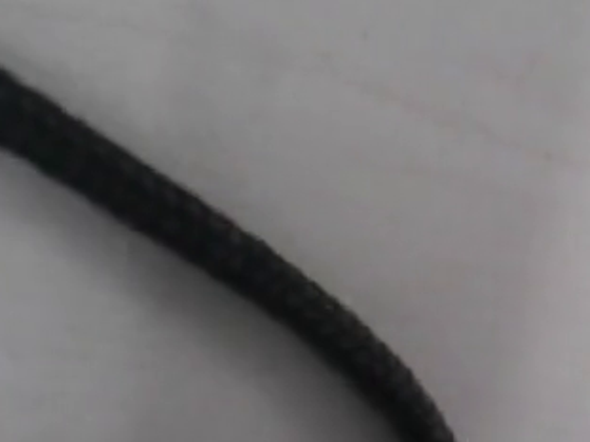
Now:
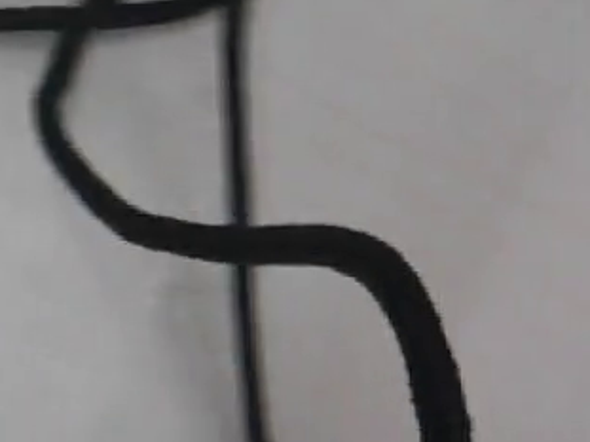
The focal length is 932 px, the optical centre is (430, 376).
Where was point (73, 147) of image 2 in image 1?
out of view
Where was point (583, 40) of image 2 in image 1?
out of view
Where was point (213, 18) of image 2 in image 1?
out of view
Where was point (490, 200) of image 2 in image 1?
out of view
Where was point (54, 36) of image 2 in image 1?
out of view
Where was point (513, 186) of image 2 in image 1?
out of view
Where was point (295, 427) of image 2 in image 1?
out of view
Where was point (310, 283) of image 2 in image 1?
out of view
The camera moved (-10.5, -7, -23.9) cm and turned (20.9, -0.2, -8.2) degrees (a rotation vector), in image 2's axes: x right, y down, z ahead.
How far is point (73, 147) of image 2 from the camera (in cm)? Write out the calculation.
In image 1: out of view, so can't triangulate
Depth by eye ≈ 28.1 cm
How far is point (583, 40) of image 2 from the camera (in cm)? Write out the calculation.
In image 1: out of view, so can't triangulate
Depth by eye ≈ 34.0 cm
